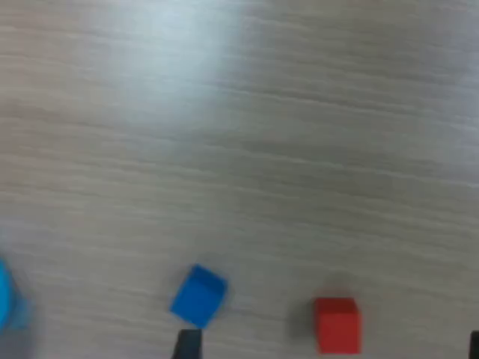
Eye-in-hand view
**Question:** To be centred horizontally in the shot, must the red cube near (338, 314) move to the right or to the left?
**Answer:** left

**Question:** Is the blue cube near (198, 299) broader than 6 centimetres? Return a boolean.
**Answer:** false

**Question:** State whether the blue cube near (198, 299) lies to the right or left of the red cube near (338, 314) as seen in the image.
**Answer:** left

